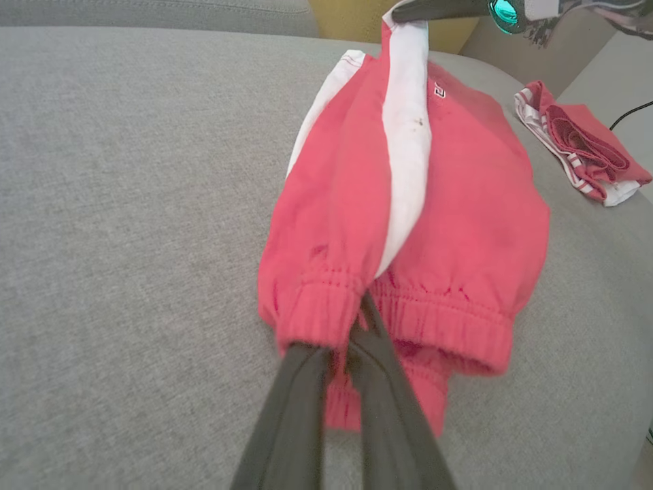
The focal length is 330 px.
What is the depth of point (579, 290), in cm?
25.9
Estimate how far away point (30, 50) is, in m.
0.198
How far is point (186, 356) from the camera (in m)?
0.128
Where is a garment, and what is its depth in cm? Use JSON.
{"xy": [605, 174], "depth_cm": 35.6}
